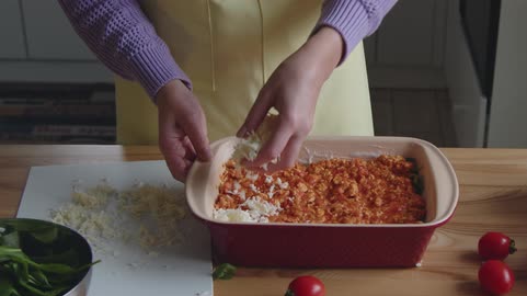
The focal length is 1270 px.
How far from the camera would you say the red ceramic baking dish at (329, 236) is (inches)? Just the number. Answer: 57.3
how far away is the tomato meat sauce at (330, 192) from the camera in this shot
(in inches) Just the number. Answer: 61.5
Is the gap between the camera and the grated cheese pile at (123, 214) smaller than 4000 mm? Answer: Yep.
